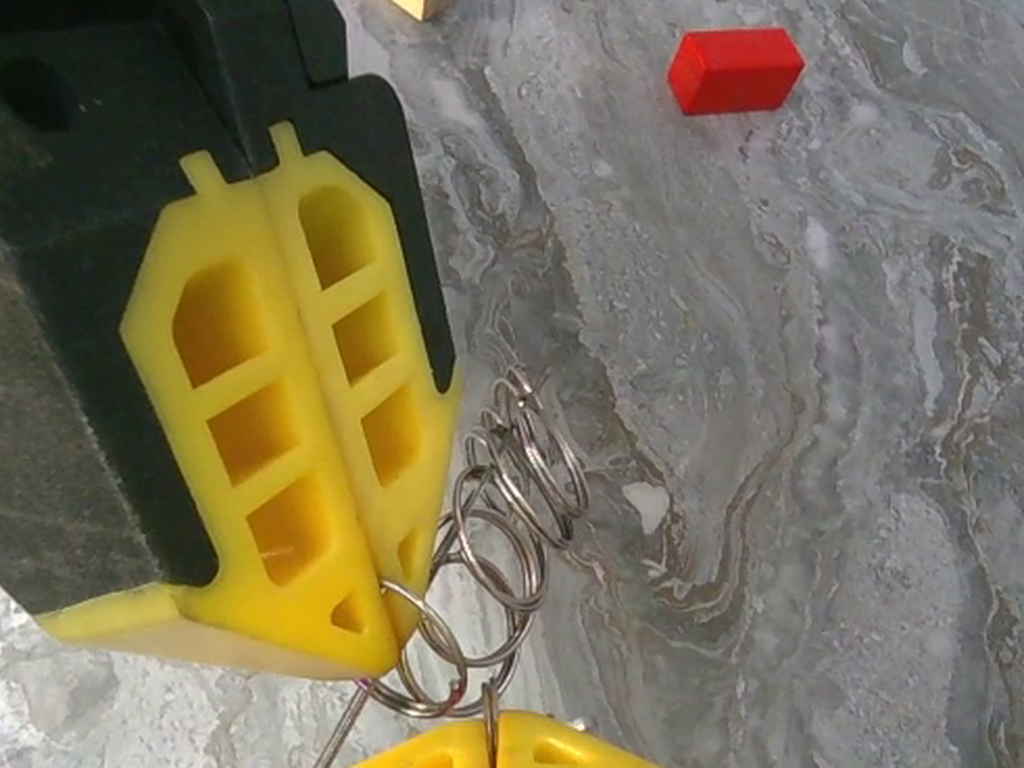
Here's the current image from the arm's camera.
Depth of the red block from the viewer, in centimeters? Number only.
41.0
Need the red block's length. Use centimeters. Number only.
6.8
